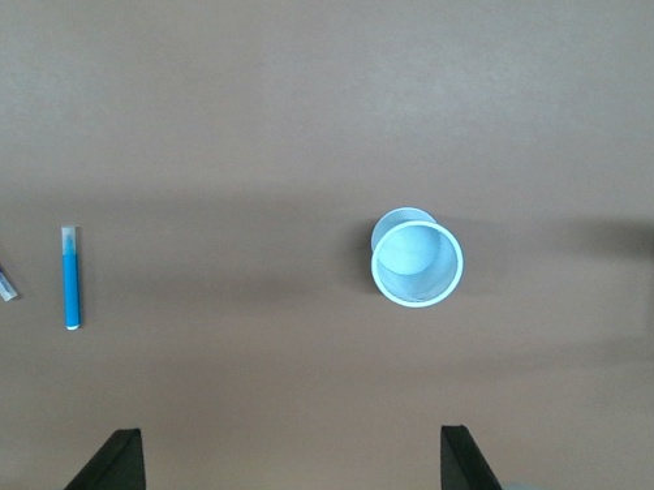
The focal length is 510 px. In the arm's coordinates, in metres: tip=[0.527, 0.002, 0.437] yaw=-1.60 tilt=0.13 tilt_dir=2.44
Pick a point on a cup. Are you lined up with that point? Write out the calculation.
Cup: at (417, 256)
Going straight down, the gripper lands at: (343, 222)
Error right in the picture ≈ 0.086 m
Error up in the picture ≈ -0.038 m
Picture right, in the arm's axes = (cos(yaw), sin(yaw)) = (cos(-1.60), sin(-1.60)) = (-0.029, -1.000)
Picture up, in the arm's axes = (-sin(yaw), cos(yaw)) = (1.000, -0.029)
Move = error right * picture right + error up * picture up = 0.086 * (-0.029, -1.000) + (-0.038) * (1.000, -0.029) = (-0.040, -0.085) m
Target = tip + move = (0.527, 0.002) + (-0.040, -0.085) = (0.487, -0.083) m
Distance to move = sqrt((-0.040)^2 + (-0.085)^2) = 0.094 m
Lined up (within 0.02 m)? 0.094 >= 0.02, so no
